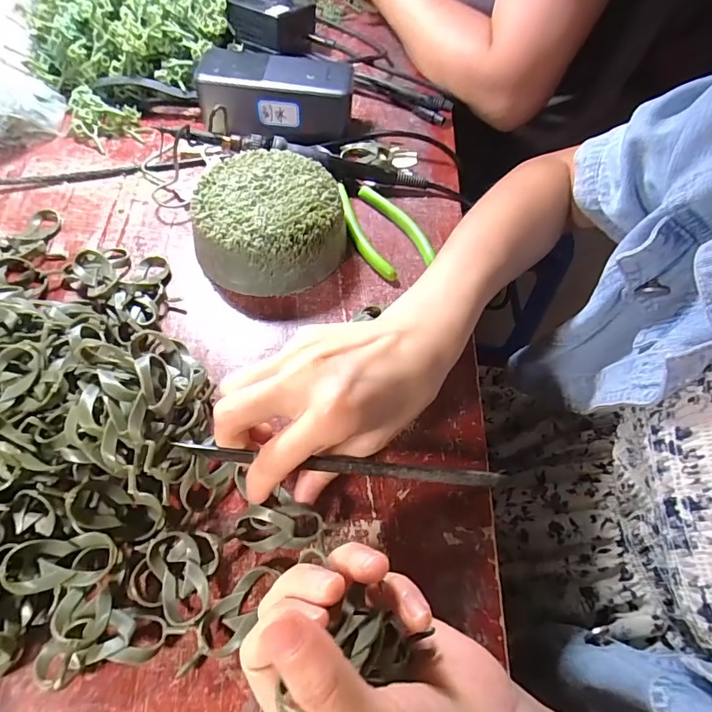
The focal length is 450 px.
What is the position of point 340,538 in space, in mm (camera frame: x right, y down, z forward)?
(-8, 96, 238)

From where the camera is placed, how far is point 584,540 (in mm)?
329

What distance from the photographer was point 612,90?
556mm

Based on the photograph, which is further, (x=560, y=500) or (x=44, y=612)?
(x=560, y=500)

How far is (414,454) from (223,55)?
0.364 meters

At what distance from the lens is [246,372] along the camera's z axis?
0.218m

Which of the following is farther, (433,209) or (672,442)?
(433,209)

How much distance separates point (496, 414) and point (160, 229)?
13.67 inches

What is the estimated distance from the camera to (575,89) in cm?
53.1

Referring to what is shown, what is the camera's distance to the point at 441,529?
0.802 ft

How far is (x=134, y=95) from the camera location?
410mm

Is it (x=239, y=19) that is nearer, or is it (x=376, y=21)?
(x=239, y=19)

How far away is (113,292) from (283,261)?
4.41 inches

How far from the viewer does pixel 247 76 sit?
368mm

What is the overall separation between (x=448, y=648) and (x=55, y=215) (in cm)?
38.2

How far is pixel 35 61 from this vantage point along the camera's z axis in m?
0.407

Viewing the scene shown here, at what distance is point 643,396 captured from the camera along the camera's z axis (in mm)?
234

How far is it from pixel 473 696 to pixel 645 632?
7.88 inches

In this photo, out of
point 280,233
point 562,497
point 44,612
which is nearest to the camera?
point 44,612

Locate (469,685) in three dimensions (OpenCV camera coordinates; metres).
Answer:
(0.043, 0.124, 0.170)

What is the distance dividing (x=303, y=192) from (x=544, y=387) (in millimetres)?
256

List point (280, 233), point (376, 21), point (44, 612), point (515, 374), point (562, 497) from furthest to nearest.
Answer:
point (376, 21), point (515, 374), point (562, 497), point (280, 233), point (44, 612)

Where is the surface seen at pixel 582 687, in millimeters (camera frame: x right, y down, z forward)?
(126, 184, 250)
